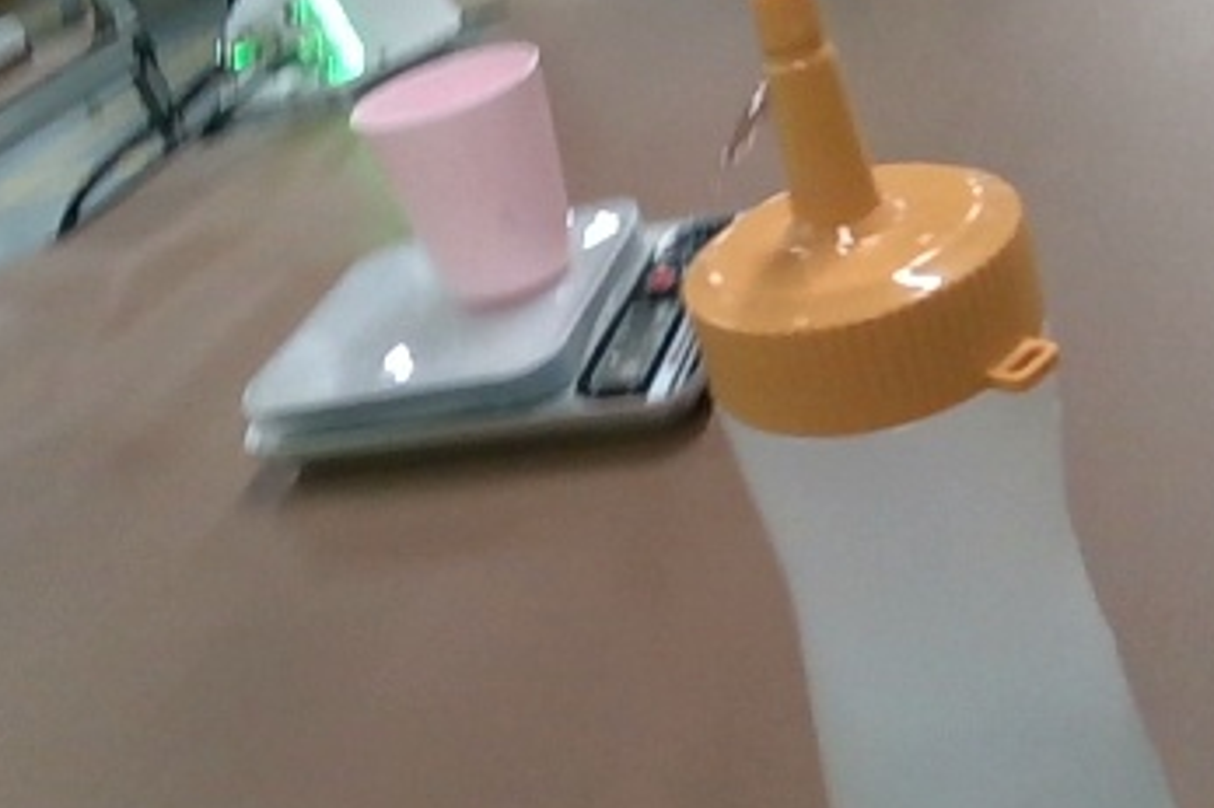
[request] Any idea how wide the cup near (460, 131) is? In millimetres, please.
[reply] Approx. 64 mm.
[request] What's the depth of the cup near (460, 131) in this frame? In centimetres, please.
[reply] Approx. 49.5 cm.
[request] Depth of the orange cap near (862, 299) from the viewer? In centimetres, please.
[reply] Approx. 18.7 cm.
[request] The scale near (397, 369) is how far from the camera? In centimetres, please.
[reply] Approx. 52.5 cm.
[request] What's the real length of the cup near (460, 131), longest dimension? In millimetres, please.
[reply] Approx. 104 mm.
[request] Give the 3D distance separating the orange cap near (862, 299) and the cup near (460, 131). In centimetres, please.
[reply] Approx. 33.1 cm.
